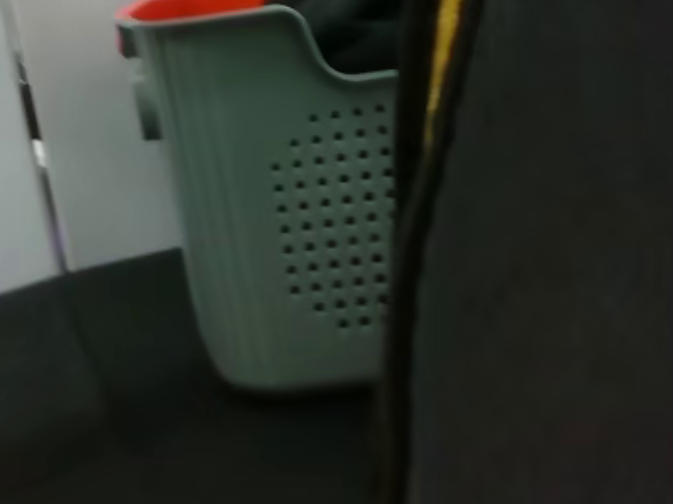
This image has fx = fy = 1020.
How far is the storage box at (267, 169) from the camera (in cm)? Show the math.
Real span ≈ 18.6 cm
Opposite edges: (253, 8), (286, 389)
Apparent span = √((286 - 253)² + (389 - 8)²) = 382 px
Distance from the camera = focal length × real span / apparent span = 1020 × 18.6 / 382 = 49.7 cm
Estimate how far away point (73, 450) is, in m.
0.489
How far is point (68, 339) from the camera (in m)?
0.630
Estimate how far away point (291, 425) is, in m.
0.484
